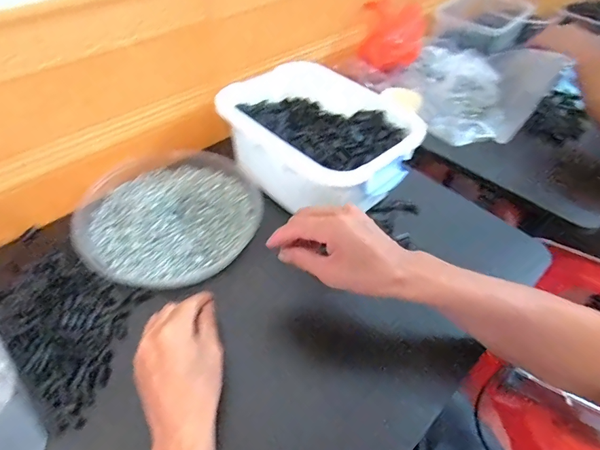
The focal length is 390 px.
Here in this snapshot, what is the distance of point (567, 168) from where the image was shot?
0.82 metres

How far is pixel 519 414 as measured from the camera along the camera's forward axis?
68.9 cm

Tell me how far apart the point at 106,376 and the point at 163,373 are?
10.6 centimetres

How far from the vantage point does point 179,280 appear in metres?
0.46

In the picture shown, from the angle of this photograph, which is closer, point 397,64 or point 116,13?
point 116,13

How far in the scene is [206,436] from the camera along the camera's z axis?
12.60 inches

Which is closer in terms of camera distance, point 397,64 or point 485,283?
point 485,283

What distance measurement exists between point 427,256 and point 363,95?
290 millimetres

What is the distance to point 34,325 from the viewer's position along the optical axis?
16.10 inches

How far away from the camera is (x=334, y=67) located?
32.38 inches

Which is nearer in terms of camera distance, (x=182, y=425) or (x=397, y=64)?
(x=182, y=425)

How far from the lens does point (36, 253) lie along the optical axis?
480 millimetres

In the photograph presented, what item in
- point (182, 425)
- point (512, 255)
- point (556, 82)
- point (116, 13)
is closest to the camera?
point (182, 425)

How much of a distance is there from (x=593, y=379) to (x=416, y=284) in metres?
0.18

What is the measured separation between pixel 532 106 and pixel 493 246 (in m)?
0.49

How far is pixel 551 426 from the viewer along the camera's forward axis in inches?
26.18

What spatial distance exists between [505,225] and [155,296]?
1.616 feet

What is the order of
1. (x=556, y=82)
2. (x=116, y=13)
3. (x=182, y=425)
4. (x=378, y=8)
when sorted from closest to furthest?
(x=182, y=425)
(x=116, y=13)
(x=378, y=8)
(x=556, y=82)

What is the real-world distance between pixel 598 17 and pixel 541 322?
59.56 inches

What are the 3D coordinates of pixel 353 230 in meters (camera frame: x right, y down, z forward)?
(0.048, 0.005, 0.354)

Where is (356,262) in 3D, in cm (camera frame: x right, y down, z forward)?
(5.1, 3.4, 35.9)

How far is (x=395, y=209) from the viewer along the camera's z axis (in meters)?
0.59

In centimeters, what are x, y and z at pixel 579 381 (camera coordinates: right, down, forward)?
(26.3, 14.7, 38.0)
